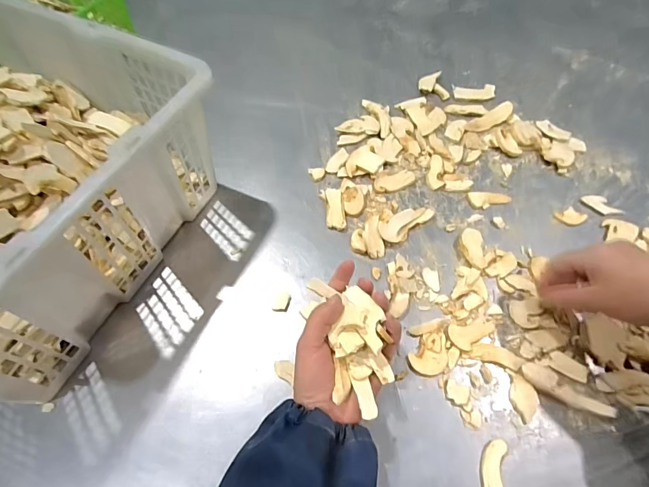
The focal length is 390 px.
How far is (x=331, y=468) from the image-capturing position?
279 mm

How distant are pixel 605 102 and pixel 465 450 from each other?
530 mm

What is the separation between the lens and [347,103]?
564mm

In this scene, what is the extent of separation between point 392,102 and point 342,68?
10.1 centimetres

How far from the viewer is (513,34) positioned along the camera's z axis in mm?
646

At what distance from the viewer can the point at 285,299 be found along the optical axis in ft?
1.359

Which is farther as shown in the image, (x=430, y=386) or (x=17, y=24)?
(x=17, y=24)

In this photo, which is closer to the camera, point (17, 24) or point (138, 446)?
point (138, 446)

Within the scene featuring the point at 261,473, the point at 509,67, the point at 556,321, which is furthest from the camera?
the point at 509,67

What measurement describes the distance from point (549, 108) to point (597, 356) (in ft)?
1.183

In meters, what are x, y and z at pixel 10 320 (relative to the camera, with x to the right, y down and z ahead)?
(-0.229, 0.056, 0.286)

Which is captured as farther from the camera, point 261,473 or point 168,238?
point 168,238

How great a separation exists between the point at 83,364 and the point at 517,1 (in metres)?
0.853

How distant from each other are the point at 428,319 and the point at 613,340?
0.177 metres

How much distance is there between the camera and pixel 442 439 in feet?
1.142

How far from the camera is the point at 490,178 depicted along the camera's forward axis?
49.8cm

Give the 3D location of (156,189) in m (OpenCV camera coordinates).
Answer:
(-0.166, -0.053, 0.386)

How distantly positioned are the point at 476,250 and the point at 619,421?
19.7 cm

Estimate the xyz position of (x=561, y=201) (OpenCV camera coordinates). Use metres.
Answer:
(0.287, -0.051, 0.475)

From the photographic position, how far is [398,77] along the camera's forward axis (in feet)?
1.944

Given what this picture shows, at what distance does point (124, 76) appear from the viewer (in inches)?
16.42

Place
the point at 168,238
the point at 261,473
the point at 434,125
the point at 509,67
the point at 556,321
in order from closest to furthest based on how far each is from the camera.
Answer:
the point at 261,473 < the point at 556,321 < the point at 168,238 < the point at 434,125 < the point at 509,67

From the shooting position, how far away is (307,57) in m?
0.621
